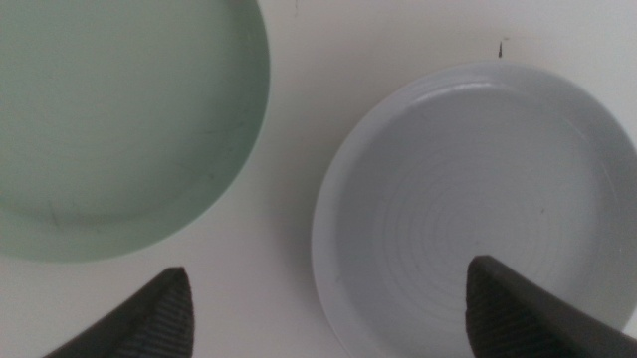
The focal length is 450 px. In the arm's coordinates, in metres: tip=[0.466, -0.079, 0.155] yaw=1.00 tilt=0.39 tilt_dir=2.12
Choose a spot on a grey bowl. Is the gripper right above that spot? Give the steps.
Grey bowl: pixel (478, 208)
Where the gripper would land: (288, 234)
Error right in the picture ≈ 0.104 m
Error up in the picture ≈ 0.011 m
Picture right, in the arm's axes = (cos(yaw), sin(yaw)) = (cos(1.00), sin(1.00)) = (0.540, 0.841)
Picture up, in the arm's axes = (-sin(yaw), cos(yaw)) = (-0.841, 0.540)
Move = error right * picture right + error up * picture up = 0.104 * (0.540, 0.841) + 0.011 * (-0.841, 0.540) = (0.047, 0.093) m
Goal = tip + move = (0.466, -0.079) + (0.047, 0.093) = (0.513, 0.014) m
Distance to move = sqrt(0.047^2 + 0.093^2) = 0.104 m
Lined up (within 0.02 m)? 0.104 >= 0.02, so no
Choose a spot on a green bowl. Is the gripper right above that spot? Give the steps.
Green bowl: pixel (109, 118)
Where the gripper would land: (288, 234)
Error right in the picture ≈ -0.087 m
Error up in the picture ≈ 0.063 m
Picture right, in the arm's axes = (cos(yaw), sin(yaw)) = (cos(1.00), sin(1.00)) = (0.540, 0.841)
Picture up, in the arm's axes = (-sin(yaw), cos(yaw)) = (-0.841, 0.540)
Move = error right * picture right + error up * picture up = -0.087 * (0.540, 0.841) + 0.063 * (-0.841, 0.540) = (-0.100, -0.039) m
Goal = tip + move = (0.466, -0.079) + (-0.100, -0.039) = (0.366, -0.118) m
Distance to move = sqrt((-0.100)^2 + (-0.039)^2) = 0.107 m
Lined up (within 0.02 m)? 0.107 >= 0.02, so no
